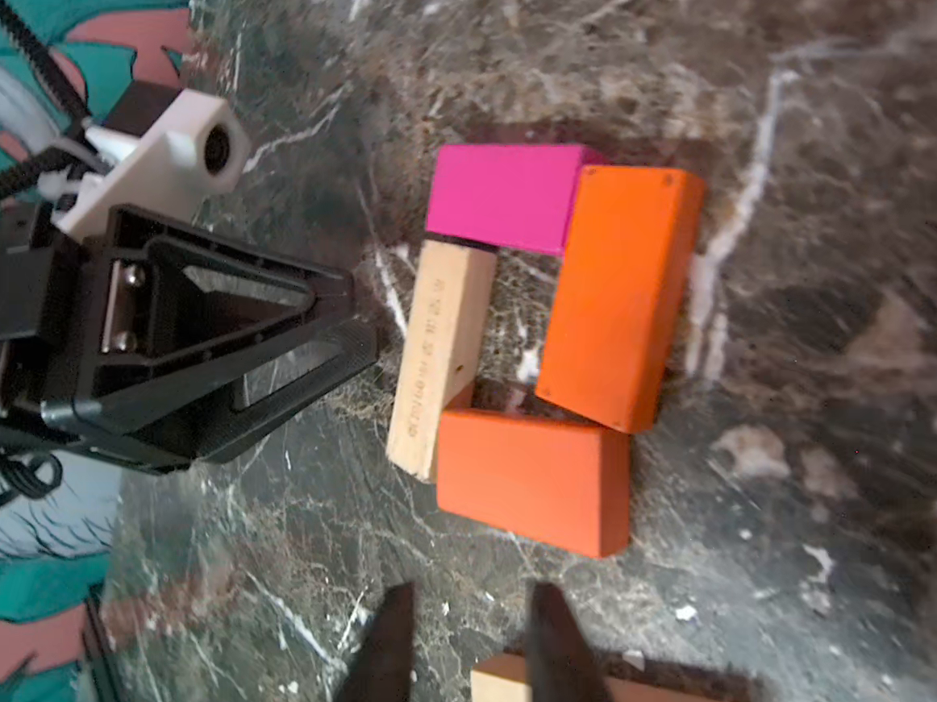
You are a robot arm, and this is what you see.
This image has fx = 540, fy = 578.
Input: In terms of distance to the camera, which is greater: the magenta rectangular block seen at (502, 196) or the long orange block seen at (621, 297)?
(A) the long orange block
(B) the magenta rectangular block
Output: B
Input: Can I get the width of the plain tan wooden plank seen at (441, 355)?
(A) 0.028 metres
(B) 0.015 metres
Output: A
Input: Give an estimate of the overall length of the plain tan wooden plank seen at (441, 355).
(A) 0.047 metres
(B) 0.074 metres
Output: B
Input: I'm wondering how far the magenta rectangular block seen at (502, 196) is from the long orange block seen at (621, 297).
(A) 0.050 metres
(B) 0.085 metres
Output: A
Input: distance from camera to the plain tan wooden plank seen at (441, 355)?
(A) 0.065 metres
(B) 0.039 metres
(C) 0.108 metres
(D) 0.179 metres
Output: D
